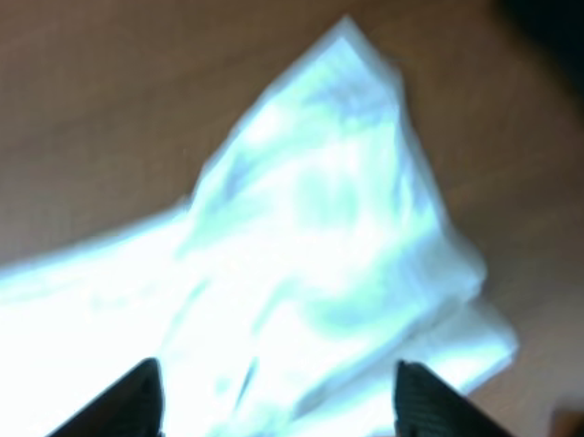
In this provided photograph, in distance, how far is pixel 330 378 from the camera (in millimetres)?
216

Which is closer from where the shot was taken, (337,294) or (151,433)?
(151,433)

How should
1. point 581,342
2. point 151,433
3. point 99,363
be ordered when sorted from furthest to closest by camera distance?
point 99,363
point 581,342
point 151,433

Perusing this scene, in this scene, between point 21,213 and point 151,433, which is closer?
point 151,433

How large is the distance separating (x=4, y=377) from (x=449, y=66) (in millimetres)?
282

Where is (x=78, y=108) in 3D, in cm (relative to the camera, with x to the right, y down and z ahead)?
(-11.4, -5.9, 23.5)

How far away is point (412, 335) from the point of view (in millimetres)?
211

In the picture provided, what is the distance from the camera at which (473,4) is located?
0.712 feet

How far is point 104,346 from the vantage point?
0.229 m

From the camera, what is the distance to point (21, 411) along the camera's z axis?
0.234 m

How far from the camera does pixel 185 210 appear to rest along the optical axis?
8.96 inches

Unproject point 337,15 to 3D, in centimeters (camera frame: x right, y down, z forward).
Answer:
(2.3, -10.2, 22.3)

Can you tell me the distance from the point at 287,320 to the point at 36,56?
195mm

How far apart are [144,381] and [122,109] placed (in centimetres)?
18.6

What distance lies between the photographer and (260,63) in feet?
0.742

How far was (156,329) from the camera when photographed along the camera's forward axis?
22.5 cm

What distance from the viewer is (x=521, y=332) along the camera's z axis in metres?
0.212

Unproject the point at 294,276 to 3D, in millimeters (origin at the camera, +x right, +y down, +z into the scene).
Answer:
(1, 28, 216)

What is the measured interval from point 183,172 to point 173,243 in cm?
3.7

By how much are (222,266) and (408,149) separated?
0.108 meters

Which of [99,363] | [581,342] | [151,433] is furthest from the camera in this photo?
[99,363]

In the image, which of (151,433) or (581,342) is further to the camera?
(581,342)

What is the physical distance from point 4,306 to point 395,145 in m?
0.223
